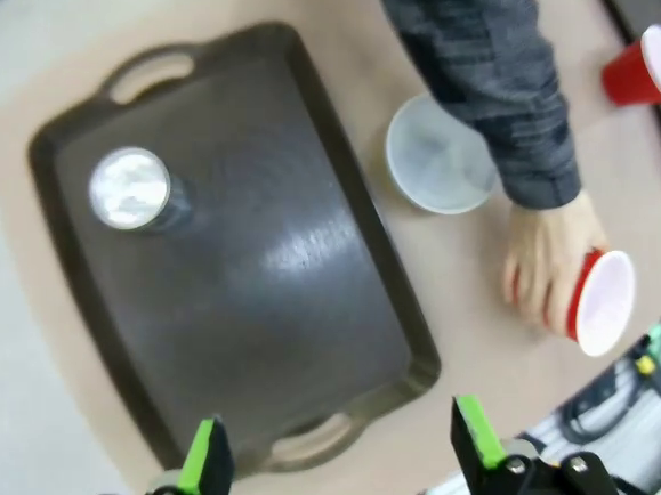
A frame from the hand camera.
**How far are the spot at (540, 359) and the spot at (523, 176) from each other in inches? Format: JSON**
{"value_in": 11.5}

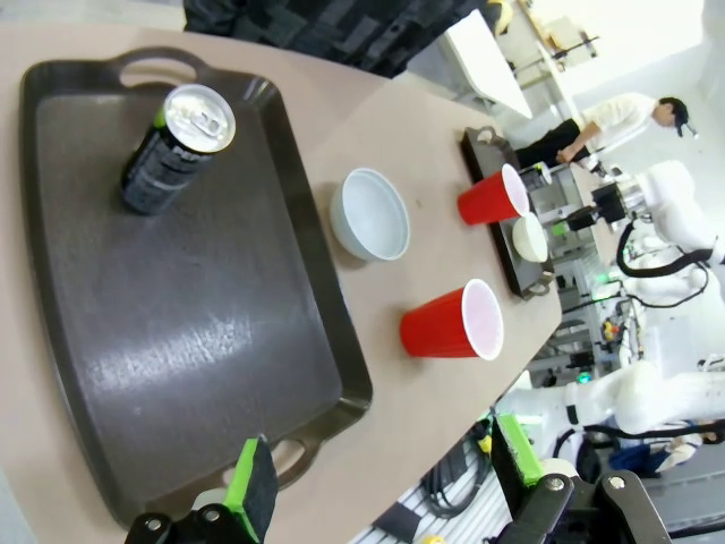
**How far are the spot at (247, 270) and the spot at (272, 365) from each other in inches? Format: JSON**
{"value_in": 3.7}

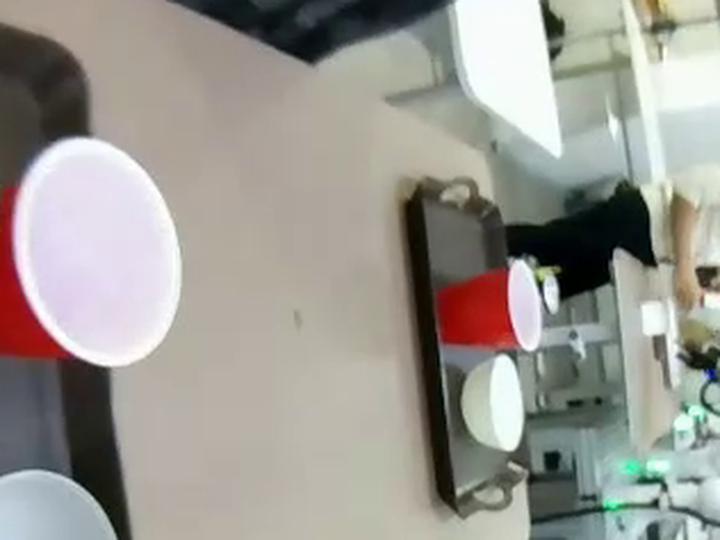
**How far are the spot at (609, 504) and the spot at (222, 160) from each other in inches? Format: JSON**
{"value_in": 98.1}

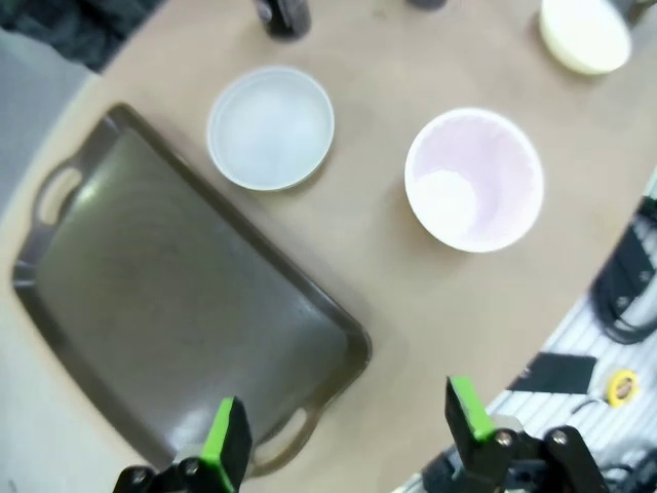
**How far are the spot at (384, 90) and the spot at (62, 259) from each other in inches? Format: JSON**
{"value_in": 15.2}

